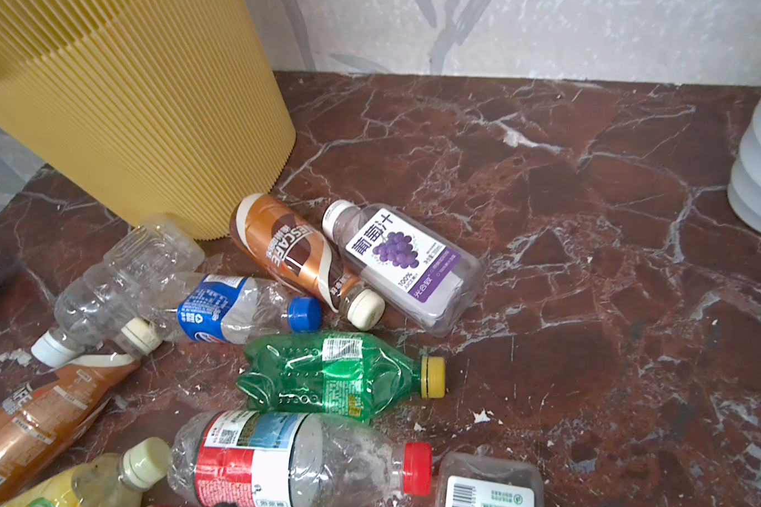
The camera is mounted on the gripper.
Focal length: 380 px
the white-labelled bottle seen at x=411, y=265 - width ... 6.7 centimeters
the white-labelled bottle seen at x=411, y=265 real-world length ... 16.1 centimeters
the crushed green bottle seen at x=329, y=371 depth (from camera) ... 29.2 centimeters
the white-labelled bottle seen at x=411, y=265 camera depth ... 31.8 centimeters
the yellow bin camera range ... 27.3 centimeters
